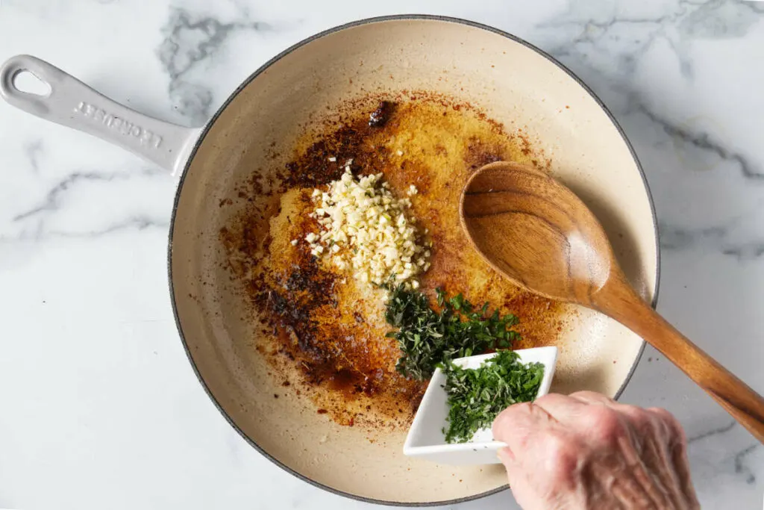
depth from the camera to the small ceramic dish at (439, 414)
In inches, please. 18 in.
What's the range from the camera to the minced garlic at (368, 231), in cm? It's 46 cm away.
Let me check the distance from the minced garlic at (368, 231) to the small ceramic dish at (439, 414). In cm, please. They're about 11 cm apart.
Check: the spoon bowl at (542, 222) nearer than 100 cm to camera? yes
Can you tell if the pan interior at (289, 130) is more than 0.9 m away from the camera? no
